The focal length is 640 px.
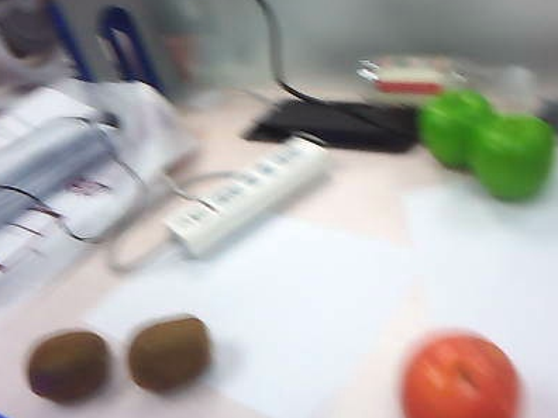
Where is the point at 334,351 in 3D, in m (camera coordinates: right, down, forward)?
(0.046, 0.118, 0.531)

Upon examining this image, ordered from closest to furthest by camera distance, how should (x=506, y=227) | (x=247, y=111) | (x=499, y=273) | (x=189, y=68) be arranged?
1. (x=499, y=273)
2. (x=506, y=227)
3. (x=247, y=111)
4. (x=189, y=68)

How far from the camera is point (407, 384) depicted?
404mm

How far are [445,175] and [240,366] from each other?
30.4 centimetres

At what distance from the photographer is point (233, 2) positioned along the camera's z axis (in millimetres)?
945

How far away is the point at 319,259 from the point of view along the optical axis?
63.3 centimetres

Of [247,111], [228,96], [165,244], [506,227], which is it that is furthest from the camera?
[228,96]

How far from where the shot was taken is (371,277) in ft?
1.933

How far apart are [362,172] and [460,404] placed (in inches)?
15.36

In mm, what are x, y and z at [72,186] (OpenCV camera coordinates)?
(-269, -30, 852)

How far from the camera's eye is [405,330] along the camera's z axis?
1.726 ft

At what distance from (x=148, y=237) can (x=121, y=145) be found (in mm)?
190

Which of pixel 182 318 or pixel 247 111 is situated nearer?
pixel 182 318

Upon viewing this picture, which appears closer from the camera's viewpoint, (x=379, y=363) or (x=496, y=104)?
(x=379, y=363)

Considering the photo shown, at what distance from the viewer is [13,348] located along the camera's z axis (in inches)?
26.17

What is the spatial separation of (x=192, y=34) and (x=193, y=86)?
9.8cm

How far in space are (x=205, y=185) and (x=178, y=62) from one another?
0.370m

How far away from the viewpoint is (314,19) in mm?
882

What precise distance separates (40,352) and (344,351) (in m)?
0.262

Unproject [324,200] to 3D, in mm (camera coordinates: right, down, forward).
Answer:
(51, -9, 712)

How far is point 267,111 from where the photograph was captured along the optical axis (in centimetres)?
94.3

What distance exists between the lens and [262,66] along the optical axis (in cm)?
100.1

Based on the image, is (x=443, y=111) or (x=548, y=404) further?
(x=443, y=111)
